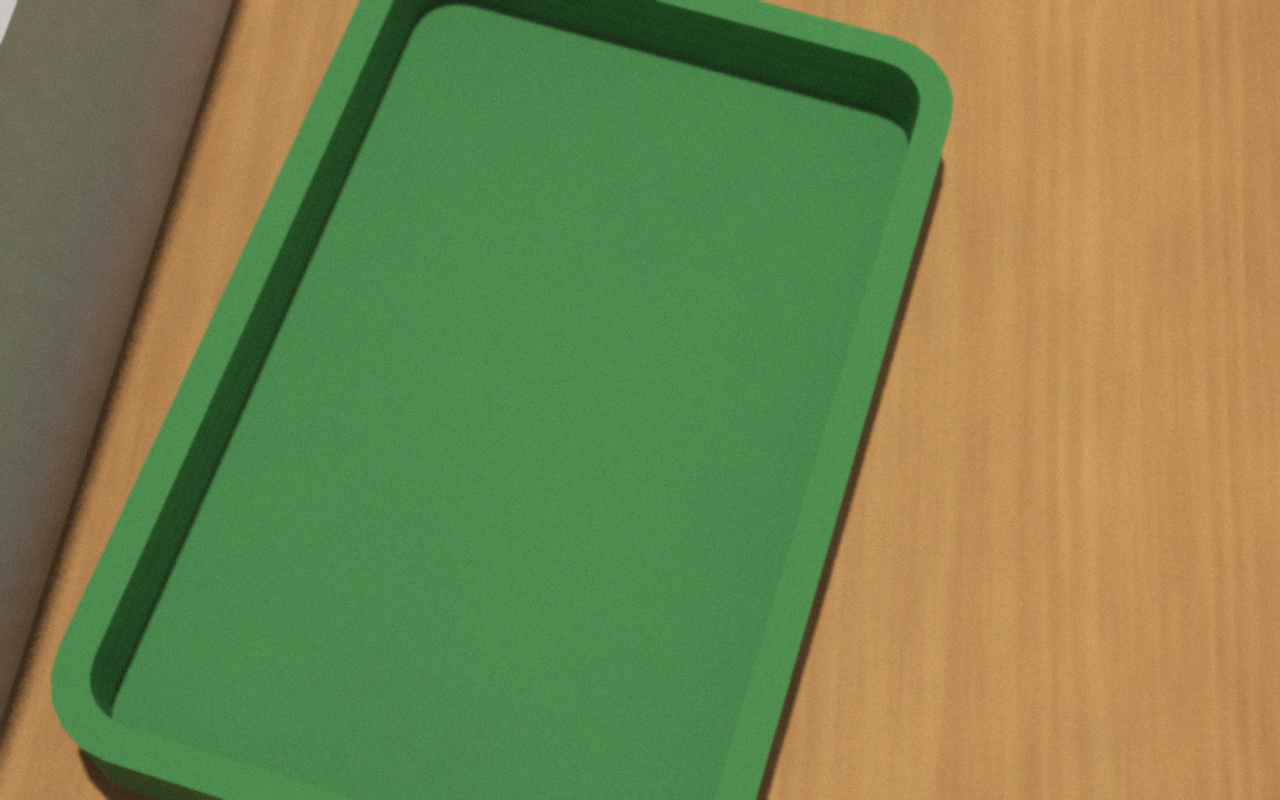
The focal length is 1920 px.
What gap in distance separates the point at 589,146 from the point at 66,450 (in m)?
0.099

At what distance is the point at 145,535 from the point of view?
27.8 cm

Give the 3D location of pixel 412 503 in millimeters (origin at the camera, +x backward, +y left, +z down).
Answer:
(-296, 35, 16)

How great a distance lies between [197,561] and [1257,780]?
0.161 meters

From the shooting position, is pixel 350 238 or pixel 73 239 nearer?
pixel 73 239

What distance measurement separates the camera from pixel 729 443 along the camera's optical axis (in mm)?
301

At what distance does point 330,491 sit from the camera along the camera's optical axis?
0.296 metres

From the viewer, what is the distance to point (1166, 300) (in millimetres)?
317

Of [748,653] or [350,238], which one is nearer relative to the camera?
[748,653]

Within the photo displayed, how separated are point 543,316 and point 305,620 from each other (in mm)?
62

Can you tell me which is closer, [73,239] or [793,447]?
[73,239]

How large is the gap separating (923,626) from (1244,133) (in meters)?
0.109

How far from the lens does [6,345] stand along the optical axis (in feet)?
0.859

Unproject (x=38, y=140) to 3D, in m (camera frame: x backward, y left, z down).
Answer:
(-0.262, 0.082, -0.035)

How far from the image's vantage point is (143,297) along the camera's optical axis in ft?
1.029

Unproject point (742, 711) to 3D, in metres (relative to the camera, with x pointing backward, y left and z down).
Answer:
(-0.268, -0.014, 0.044)

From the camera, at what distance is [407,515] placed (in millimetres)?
295

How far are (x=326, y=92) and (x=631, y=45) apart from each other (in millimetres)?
55

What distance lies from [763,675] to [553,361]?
2.58 inches

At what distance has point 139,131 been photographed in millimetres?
302

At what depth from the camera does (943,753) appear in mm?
284
